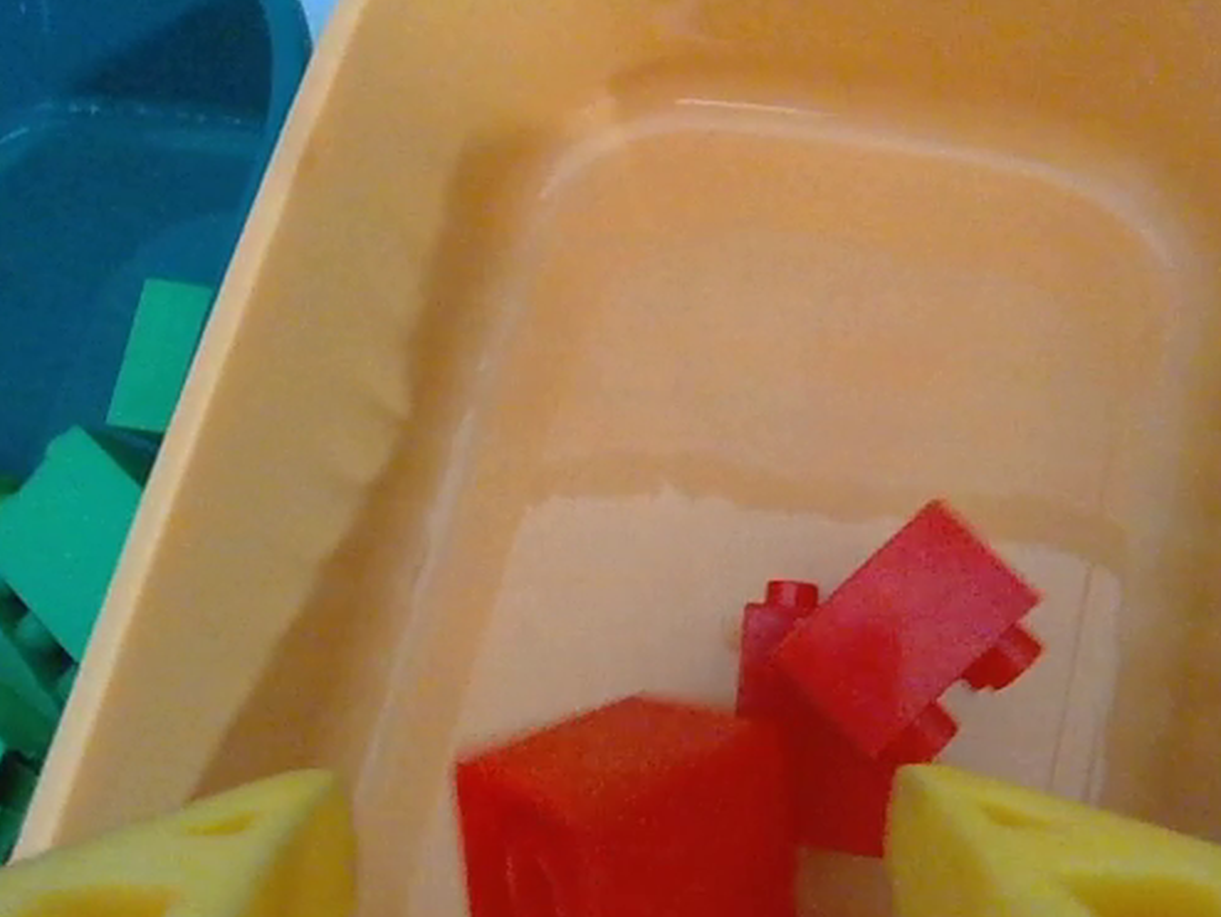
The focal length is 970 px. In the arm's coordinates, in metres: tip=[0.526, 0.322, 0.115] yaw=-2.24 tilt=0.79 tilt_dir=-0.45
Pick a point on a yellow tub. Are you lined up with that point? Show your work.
Yellow tub: pixel (394, 278)
Spot straight below the gripper: (681, 803)
Offset right in the picture ≈ -0.052 m
Offset up in the picture ≈ 0.088 m
Picture right, in the arm's axes = (cos(yaw), sin(yaw)) = (cos(-2.24), sin(-2.24)) = (-0.620, -0.784)
Picture up, in the arm's axes = (-sin(yaw), cos(yaw)) = (0.784, -0.620)
Move = offset right × picture right + offset up × picture up = -0.052 × (-0.620, -0.784) + 0.088 × (0.784, -0.620) = (0.101, -0.014) m
Target = tip + move = (0.526, 0.322) + (0.101, -0.014) = (0.627, 0.308) m
Distance to move = √(0.101² + (-0.014)²) = 0.102 m
Lined up (within 0.02 m)? 0.102 ≥ 0.02, so no
